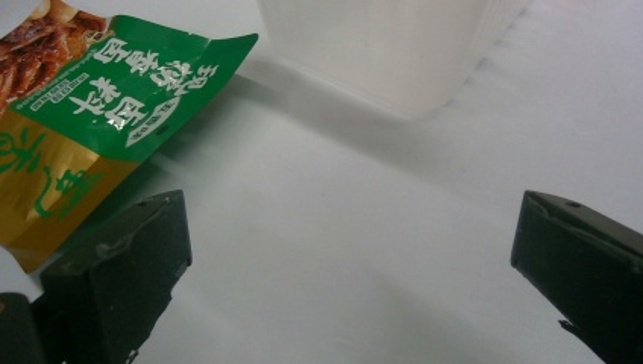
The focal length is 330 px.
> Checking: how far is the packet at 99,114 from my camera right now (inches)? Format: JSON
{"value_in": 7.6}
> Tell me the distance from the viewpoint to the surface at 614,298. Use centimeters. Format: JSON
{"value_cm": 6.1}
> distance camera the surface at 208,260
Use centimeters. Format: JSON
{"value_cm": 15.3}
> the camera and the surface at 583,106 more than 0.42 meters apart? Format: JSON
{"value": false}
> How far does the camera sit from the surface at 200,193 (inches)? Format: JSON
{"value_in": 6.8}
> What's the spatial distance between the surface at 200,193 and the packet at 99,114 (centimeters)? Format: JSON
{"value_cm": 8.5}
